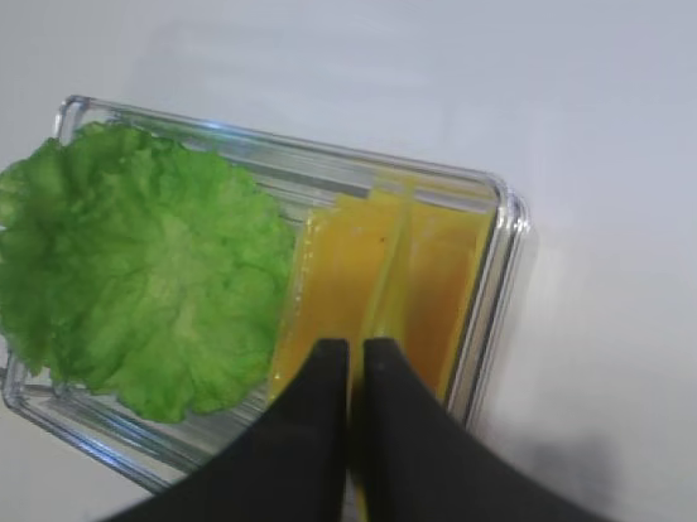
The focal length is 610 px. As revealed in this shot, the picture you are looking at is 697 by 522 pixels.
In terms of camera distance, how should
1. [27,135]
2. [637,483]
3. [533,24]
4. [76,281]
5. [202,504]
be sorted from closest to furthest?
1. [202,504]
2. [637,483]
3. [533,24]
4. [76,281]
5. [27,135]

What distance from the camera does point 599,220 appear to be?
225mm

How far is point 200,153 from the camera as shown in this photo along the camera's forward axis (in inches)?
10.45

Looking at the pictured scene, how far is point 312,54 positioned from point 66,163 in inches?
4.68

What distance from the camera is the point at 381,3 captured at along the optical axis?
0.27m

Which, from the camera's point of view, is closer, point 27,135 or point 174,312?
point 174,312

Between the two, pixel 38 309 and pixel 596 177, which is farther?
pixel 38 309

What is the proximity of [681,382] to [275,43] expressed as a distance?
0.23 m

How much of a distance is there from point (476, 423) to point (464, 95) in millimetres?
132

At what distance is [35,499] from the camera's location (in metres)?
0.35

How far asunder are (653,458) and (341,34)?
21.5 centimetres

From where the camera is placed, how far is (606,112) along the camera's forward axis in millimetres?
227

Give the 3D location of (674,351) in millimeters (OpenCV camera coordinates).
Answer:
(112, 31, 212)

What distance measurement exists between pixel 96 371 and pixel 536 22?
235 mm

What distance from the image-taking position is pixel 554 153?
0.23 meters

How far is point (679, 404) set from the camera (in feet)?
0.69

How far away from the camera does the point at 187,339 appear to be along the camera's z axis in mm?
267

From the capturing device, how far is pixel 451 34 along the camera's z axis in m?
0.26

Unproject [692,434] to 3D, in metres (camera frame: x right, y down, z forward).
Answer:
(0.115, 0.058, 0.207)

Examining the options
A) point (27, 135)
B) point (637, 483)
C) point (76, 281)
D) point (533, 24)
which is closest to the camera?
point (637, 483)

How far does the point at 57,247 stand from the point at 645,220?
0.23 metres

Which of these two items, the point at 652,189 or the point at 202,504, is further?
the point at 652,189

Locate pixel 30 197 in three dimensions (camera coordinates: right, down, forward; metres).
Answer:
(-0.124, -0.025, 0.244)
